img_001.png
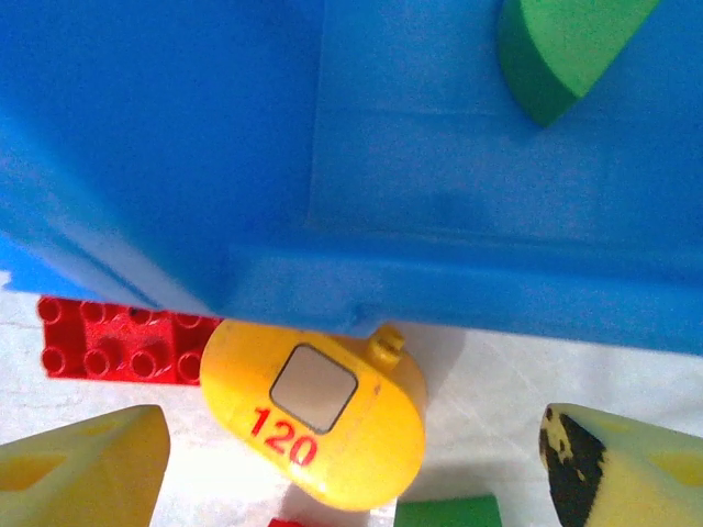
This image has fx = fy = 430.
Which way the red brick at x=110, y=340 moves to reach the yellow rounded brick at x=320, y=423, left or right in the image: right.
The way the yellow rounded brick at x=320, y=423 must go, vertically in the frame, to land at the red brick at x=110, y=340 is up.
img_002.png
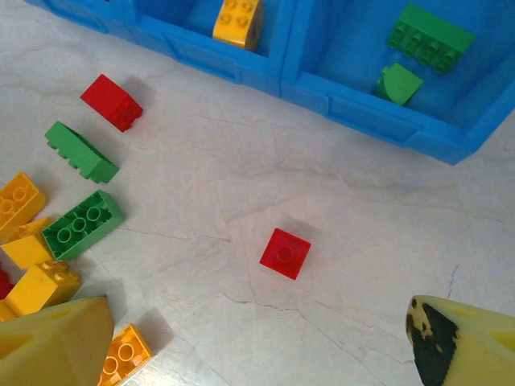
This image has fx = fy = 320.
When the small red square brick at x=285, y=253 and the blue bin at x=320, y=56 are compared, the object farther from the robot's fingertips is the blue bin.
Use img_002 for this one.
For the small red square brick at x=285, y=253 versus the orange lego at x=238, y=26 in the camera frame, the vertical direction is down.
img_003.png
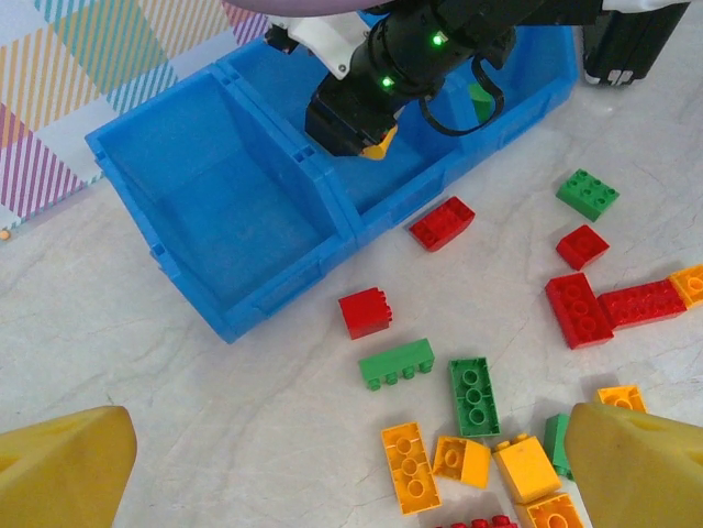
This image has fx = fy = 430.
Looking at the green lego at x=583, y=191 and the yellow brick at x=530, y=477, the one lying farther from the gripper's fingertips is the green lego.
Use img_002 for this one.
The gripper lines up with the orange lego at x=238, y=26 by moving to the left.
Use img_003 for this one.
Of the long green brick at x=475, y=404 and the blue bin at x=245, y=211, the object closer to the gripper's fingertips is the long green brick.
